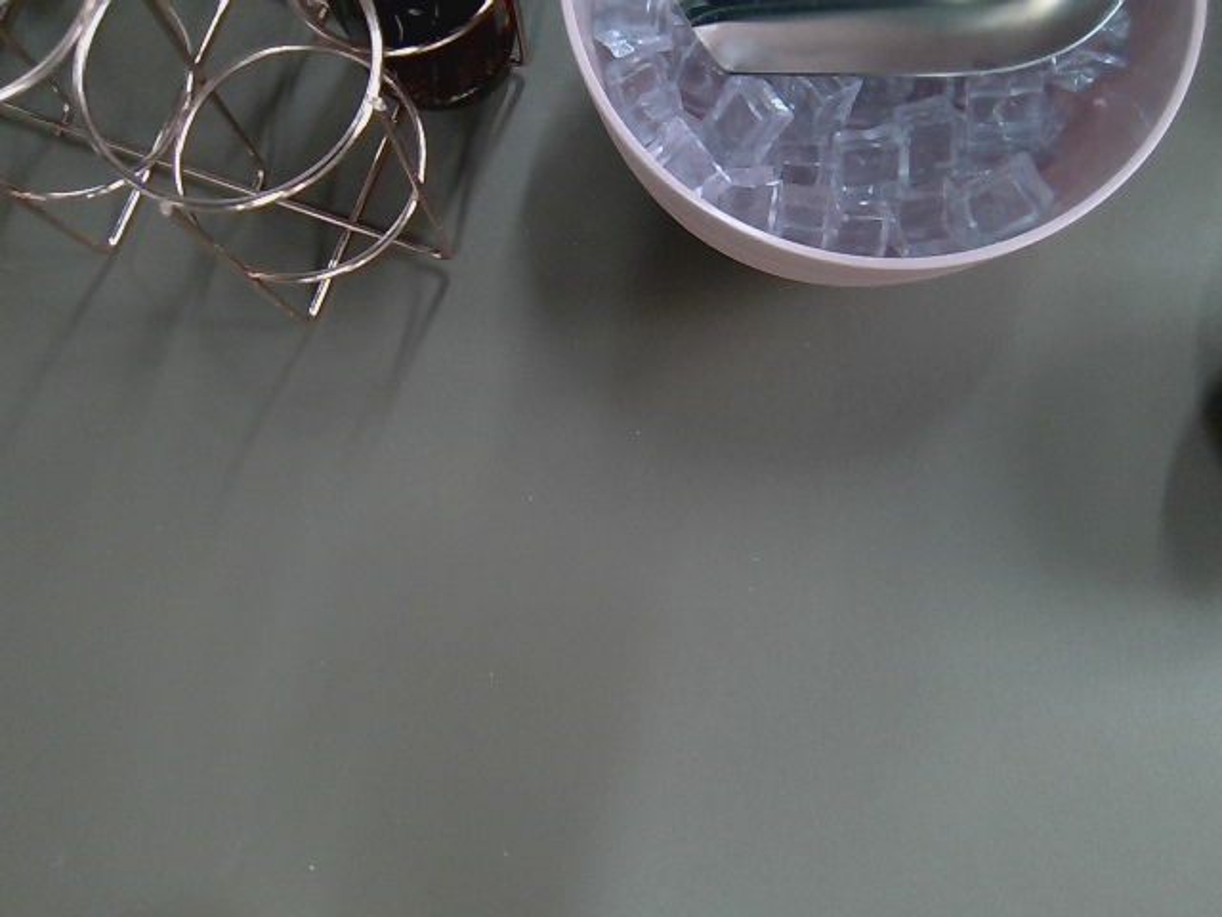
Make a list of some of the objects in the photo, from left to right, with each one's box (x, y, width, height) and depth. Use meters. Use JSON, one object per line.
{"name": "metal wire cup rack", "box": [0, 0, 451, 321], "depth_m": 0.369}
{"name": "dark brown glass", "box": [334, 0, 182, 109], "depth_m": 0.331}
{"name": "pink bowl", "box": [561, 0, 646, 287], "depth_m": 0.284}
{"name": "clear ice cube", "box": [603, 55, 79, 90], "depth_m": 0.305}
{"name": "clear ice cube", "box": [649, 117, 75, 72], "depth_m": 0.302}
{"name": "clear ice cube", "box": [674, 40, 53, 78], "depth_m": 0.308}
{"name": "clear ice cube", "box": [701, 76, 91, 90], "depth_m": 0.305}
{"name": "clear ice cube", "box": [701, 166, 80, 65], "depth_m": 0.303}
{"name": "clear ice cube", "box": [769, 76, 92, 86], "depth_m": 0.305}
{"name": "clear ice cube", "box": [773, 166, 59, 80], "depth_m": 0.306}
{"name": "clear ice cube", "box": [825, 201, 67, 57], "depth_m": 0.307}
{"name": "clear ice cube", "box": [829, 124, 74, 75], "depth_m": 0.307}
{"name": "clear ice cube", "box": [848, 76, 68, 54], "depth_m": 0.307}
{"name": "clear ice cube", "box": [892, 180, 67, 78], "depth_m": 0.306}
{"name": "clear ice cube", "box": [894, 96, 70, 89], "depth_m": 0.307}
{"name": "clear ice cube", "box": [953, 153, 101, 92], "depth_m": 0.298}
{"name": "clear ice cube", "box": [964, 69, 88, 93], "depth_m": 0.305}
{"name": "clear ice cube", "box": [1048, 46, 80, 48], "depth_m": 0.303}

